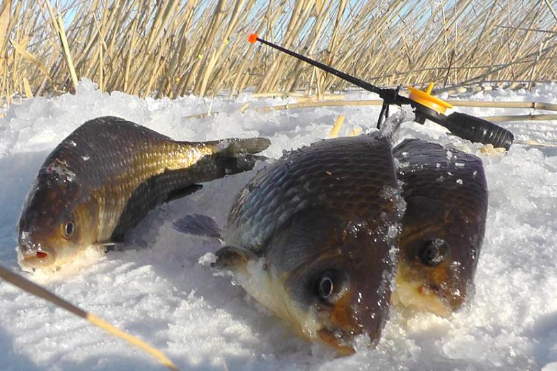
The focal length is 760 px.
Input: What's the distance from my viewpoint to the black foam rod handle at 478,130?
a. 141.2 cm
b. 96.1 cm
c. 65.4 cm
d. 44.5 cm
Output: b.
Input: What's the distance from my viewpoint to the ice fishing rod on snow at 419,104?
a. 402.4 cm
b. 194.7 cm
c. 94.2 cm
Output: c.
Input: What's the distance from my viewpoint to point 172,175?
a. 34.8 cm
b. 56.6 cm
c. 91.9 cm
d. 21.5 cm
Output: c.
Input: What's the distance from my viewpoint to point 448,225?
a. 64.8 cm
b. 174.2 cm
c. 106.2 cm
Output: a.
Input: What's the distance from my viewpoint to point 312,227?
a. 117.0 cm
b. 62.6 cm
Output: b.
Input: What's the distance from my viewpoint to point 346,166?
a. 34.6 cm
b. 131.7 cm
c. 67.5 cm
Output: c.
